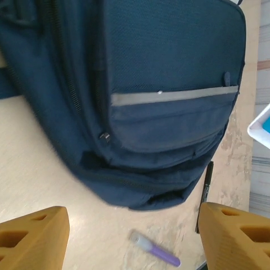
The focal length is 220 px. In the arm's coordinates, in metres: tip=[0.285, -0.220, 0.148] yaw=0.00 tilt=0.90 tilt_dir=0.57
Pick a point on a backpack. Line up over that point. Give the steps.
Backpack: at (166, 68)
Going straight down, the gripper lands at: (20, 174)
Offset right in the picture ≈ 0.111 m
Offset up in the picture ≈ 0.096 m
Picture right, in the arm's axes = (cos(yaw), sin(yaw)) = (cos(0.00), sin(0.00)) = (1.000, 0.000)
Picture up, in the arm's axes = (-sin(yaw), cos(yaw)) = (0.000, 1.000)
Move = offset right · picture right + offset up · picture up = 0.111 · (1.000, 0.000) + 0.096 · (0.000, 1.000) = (0.111, 0.096) m
Goal = tip + move = (0.285, -0.220) + (0.111, 0.096) = (0.396, -0.124) m
Length of the move = √(0.111² + 0.096²) = 0.147 m
Lined up already (within 0.02 m)? 0.147 ≥ 0.02, so no
